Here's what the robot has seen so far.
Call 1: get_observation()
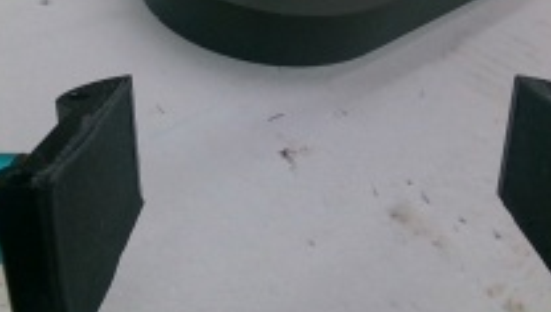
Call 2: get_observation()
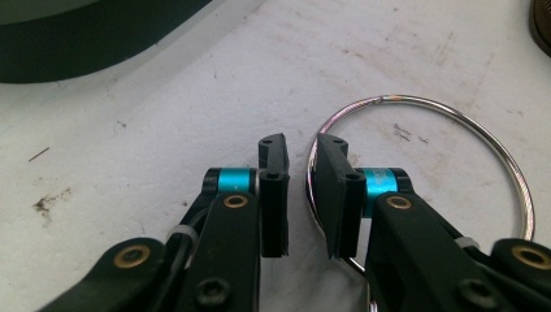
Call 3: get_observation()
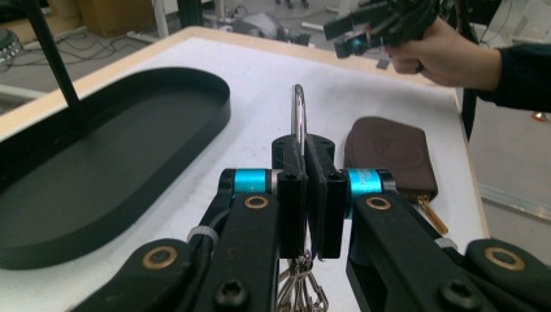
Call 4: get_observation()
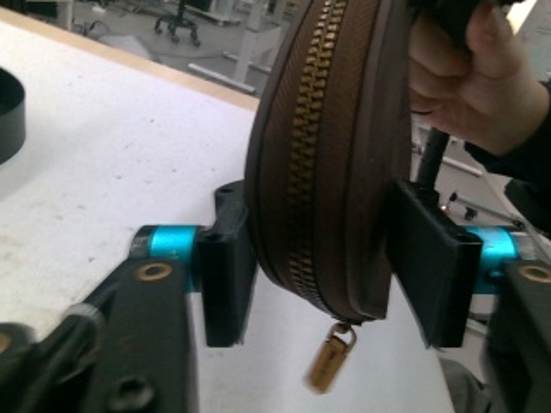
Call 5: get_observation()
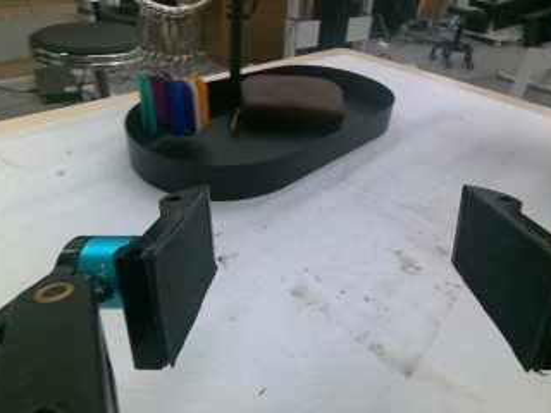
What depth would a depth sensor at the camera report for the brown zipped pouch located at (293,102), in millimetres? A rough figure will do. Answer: 370 mm
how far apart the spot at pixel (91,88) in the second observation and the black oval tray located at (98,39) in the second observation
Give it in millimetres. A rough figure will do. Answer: 22 mm
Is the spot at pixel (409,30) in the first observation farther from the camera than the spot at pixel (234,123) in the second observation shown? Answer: Yes
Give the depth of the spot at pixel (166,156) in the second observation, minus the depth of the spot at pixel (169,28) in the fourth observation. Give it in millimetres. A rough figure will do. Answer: -3024 mm
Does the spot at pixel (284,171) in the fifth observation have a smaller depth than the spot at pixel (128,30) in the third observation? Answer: Yes
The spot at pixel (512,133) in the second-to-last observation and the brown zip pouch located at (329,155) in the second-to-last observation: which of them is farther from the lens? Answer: The spot at pixel (512,133) in the second-to-last observation
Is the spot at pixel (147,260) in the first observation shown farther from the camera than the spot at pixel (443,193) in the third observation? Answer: No
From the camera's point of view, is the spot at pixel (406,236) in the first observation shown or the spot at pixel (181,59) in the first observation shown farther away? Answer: The spot at pixel (181,59) in the first observation shown
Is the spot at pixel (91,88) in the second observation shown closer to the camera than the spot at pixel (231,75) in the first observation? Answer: Yes
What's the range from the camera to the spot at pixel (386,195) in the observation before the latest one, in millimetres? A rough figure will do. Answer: 105 mm
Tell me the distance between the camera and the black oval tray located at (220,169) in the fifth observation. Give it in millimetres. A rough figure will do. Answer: 259 mm
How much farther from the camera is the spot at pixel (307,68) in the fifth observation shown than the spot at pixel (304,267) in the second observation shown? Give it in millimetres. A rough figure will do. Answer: 364 mm
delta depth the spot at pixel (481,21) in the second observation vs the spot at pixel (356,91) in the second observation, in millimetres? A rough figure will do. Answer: 26 mm
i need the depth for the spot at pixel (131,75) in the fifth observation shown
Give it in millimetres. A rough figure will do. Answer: 2375 mm
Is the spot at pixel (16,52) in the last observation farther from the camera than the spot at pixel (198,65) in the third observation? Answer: Yes
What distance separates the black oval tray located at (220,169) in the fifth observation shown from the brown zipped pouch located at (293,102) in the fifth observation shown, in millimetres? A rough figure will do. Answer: 146 mm
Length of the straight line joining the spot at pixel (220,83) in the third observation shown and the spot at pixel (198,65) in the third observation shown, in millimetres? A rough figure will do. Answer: 125 mm
